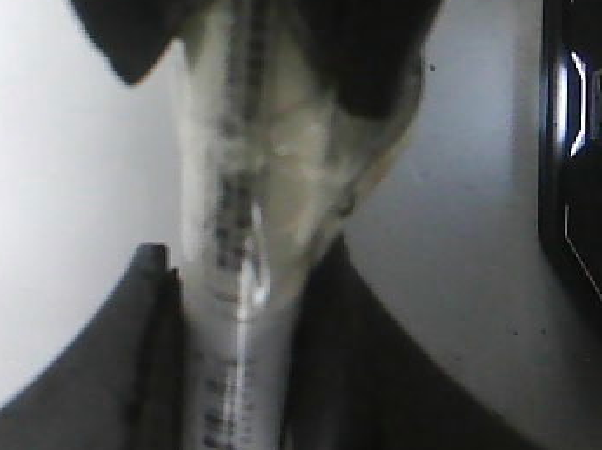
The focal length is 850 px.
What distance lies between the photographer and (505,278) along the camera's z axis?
102.1 cm

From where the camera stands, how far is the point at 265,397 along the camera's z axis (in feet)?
0.350

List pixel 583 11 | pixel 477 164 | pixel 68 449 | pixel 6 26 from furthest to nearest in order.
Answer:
pixel 477 164 → pixel 583 11 → pixel 6 26 → pixel 68 449

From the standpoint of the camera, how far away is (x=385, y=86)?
79 mm

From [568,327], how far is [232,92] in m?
0.991

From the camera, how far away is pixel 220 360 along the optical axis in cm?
10.3

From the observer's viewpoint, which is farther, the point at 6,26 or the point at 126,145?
the point at 126,145

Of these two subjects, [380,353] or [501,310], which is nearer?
[380,353]

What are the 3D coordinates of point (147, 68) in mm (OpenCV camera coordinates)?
(-16, -16, 87)

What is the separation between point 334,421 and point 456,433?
1.5 cm

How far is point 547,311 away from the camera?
101.7 centimetres

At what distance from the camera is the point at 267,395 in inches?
4.19

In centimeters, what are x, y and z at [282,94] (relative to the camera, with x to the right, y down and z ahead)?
(-0.2, -1.2, 8.1)

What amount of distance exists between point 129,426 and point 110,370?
0.012 meters

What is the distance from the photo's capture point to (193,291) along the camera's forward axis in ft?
0.332

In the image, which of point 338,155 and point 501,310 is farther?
point 501,310

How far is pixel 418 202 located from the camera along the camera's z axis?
102.8cm

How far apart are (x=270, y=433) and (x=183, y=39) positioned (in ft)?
0.175

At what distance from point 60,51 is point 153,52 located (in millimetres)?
233

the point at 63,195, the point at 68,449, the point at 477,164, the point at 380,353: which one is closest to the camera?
the point at 68,449

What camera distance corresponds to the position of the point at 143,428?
79 millimetres

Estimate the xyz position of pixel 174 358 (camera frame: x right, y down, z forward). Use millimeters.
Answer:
(-15, 16, 104)

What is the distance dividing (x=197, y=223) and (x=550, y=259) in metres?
0.955
